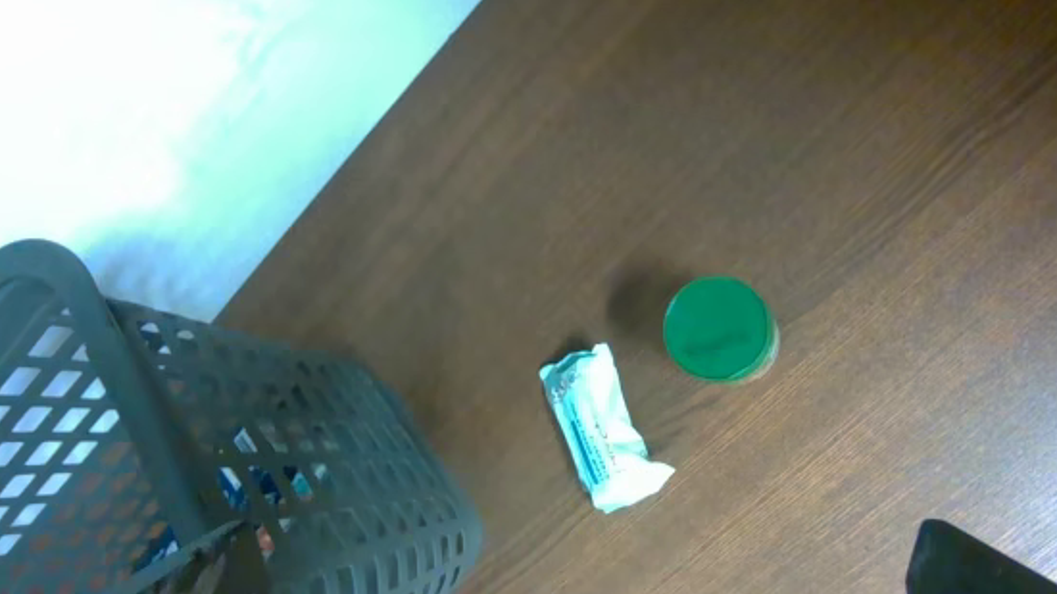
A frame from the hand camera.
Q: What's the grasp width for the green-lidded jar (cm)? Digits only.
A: 7.0
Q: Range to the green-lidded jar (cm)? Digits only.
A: 38.9
